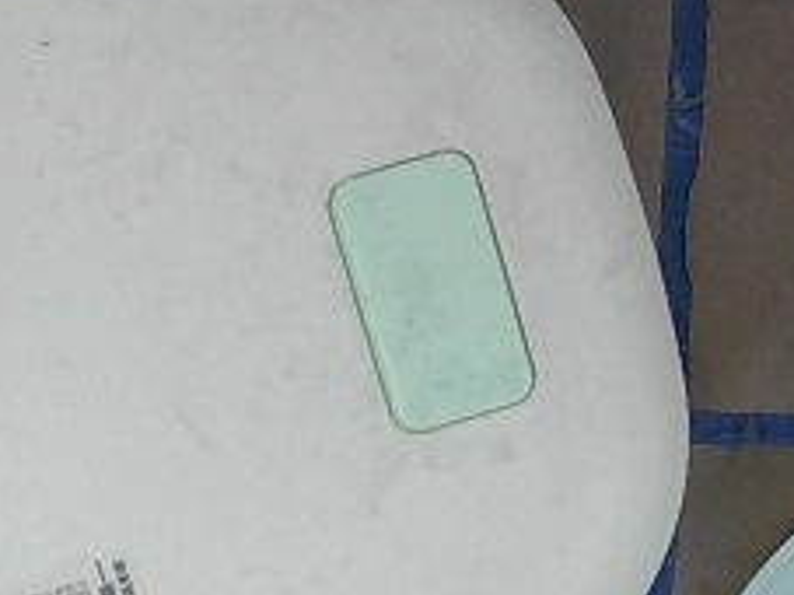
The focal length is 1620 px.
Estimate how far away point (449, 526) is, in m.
0.281
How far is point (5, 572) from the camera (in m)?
0.280
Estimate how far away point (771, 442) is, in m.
0.465
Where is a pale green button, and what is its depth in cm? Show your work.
Location: (414, 232)
Edges: (396, 167), (470, 419)
Size in pixels = √((470 − 396)² + (419 − 167)²) = 263 px
Real size ≈ 4.4 cm
Distance = focal length × real size ÷ size in pixels = 1620 × 4.4 ÷ 263 = 27.1 cm
